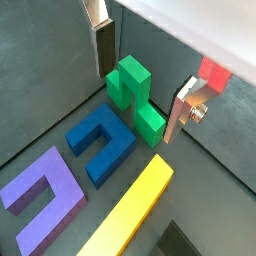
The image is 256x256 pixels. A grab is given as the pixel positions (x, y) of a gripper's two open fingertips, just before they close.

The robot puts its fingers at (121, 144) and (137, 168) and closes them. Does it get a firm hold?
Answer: No

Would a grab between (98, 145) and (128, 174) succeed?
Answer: Yes

